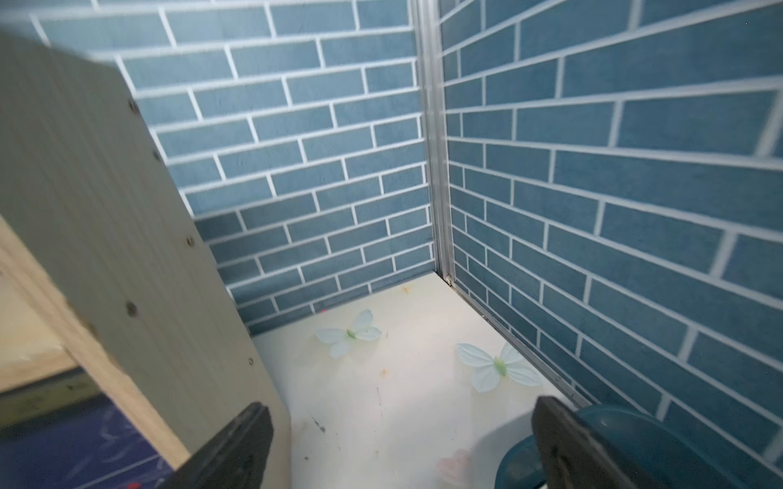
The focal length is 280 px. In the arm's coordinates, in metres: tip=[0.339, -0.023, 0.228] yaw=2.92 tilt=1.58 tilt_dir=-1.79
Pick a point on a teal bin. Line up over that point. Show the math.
Teal bin: at (614, 427)
Where the gripper would land: below the image
Error right in the image ≈ 0.174 m
Error up in the image ≈ 0.102 m
Image right, in the arm's axes = (cos(yaw), sin(yaw)) = (cos(2.92), sin(2.92)) = (-0.976, 0.220)
Image up, in the arm's axes = (-sin(yaw), cos(yaw)) = (-0.220, -0.976)
Move = error right × image right + error up × image up = 0.174 × (-0.976, 0.220) + 0.102 × (-0.220, -0.976) = (-0.192, -0.061) m
Goal = tip + move = (0.339, -0.023) + (-0.192, -0.061) = (0.147, -0.084) m
Length of the move = √((-0.192)² + (-0.061)²) = 0.201 m
Lined up already (within 0.02 m)? 0.201 ≥ 0.02, so no
